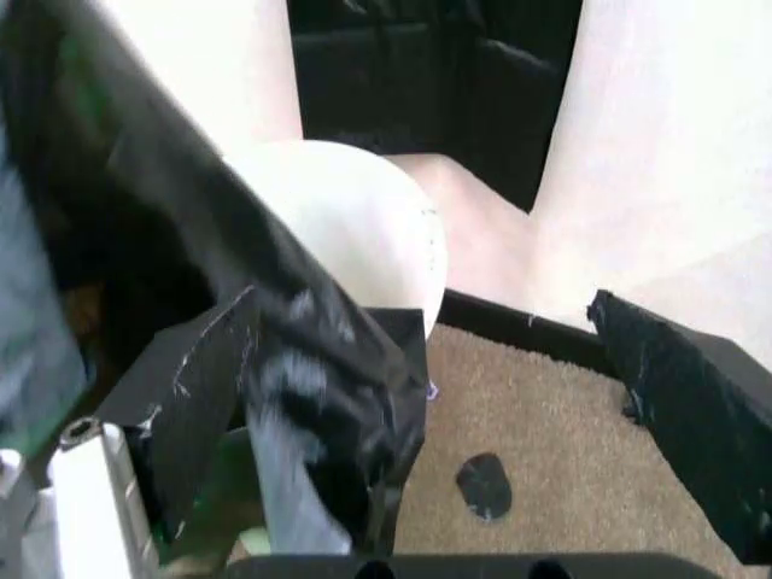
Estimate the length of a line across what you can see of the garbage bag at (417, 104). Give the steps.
Physical size ≈ 27.9 cm
Edge pixels: (300, 104), (559, 104)
Apparent size = 559 - 300 = 259 px
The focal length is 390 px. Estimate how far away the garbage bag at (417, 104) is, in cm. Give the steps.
Depth = focal length × physical size / apparent size = 390 × 27.9 / 259 = 42.0 cm
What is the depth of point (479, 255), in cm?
55.6
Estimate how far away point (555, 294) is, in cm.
54.6
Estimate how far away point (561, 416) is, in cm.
54.1
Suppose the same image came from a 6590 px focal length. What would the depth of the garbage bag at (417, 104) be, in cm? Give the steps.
Depth = focal length × physical size / apparent size = 6590 × 27.9 / 259 = 709.9 cm
